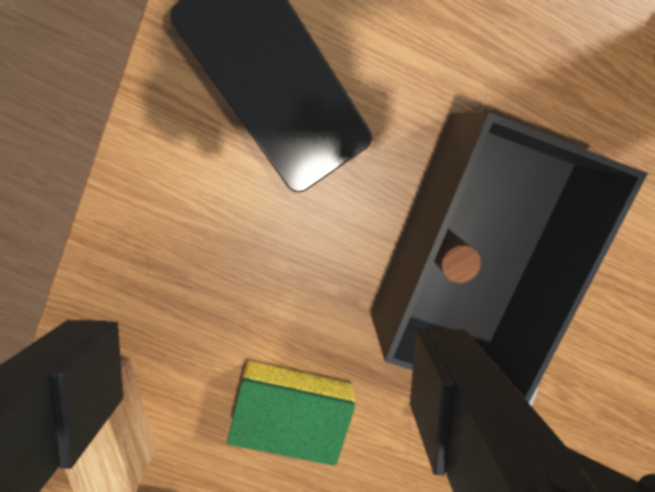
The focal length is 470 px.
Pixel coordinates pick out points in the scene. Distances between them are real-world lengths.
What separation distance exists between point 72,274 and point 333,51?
0.794 feet

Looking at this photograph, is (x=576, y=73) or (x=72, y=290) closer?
(x=576, y=73)

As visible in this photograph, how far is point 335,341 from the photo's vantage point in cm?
36.4

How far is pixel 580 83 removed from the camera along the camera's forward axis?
319 mm

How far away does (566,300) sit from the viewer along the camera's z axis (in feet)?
0.961

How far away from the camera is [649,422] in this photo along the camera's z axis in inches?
15.50

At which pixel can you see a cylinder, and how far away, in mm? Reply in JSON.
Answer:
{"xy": [457, 259], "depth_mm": 270}

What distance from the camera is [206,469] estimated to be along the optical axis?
1.282 ft

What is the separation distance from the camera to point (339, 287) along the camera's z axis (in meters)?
0.352

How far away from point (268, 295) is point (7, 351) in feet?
3.067

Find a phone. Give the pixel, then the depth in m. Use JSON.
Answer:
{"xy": [275, 85], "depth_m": 0.304}

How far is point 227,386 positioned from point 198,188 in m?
0.156

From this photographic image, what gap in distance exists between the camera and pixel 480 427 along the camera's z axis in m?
0.072

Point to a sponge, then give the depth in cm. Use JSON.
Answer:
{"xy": [292, 414], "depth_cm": 34.4}

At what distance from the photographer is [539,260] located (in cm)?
33.5

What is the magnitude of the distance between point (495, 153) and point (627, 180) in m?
0.082

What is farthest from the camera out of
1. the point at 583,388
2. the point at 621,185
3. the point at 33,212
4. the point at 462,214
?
the point at 33,212

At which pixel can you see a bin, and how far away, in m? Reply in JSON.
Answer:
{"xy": [517, 237], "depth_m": 0.343}

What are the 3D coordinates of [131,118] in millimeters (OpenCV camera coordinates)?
(-131, -85, 315)

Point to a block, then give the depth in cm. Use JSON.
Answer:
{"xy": [118, 446], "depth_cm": 32.4}

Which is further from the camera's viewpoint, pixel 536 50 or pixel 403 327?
pixel 536 50

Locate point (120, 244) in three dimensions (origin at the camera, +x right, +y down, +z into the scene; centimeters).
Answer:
(-14.8, -0.1, 33.7)
